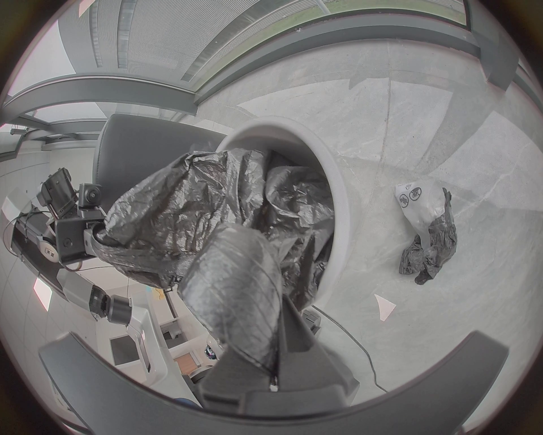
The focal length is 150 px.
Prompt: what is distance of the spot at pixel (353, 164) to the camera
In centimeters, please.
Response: 28.8

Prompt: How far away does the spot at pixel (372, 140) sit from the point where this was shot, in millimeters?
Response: 250

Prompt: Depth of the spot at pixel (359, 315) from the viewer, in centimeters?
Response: 29.2

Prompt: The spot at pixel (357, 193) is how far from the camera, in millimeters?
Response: 289

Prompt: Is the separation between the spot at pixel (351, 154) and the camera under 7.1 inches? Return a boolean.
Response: False

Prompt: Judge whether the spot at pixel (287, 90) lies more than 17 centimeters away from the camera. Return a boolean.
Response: True

